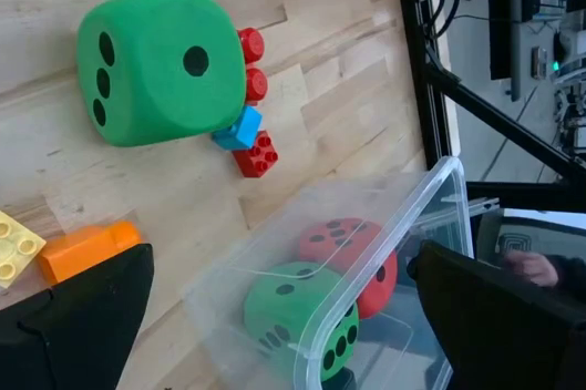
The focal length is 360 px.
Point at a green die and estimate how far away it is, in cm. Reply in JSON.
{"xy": [160, 48], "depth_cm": 18.6}
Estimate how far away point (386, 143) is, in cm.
53.0
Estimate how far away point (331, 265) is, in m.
0.24
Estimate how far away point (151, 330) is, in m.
0.28
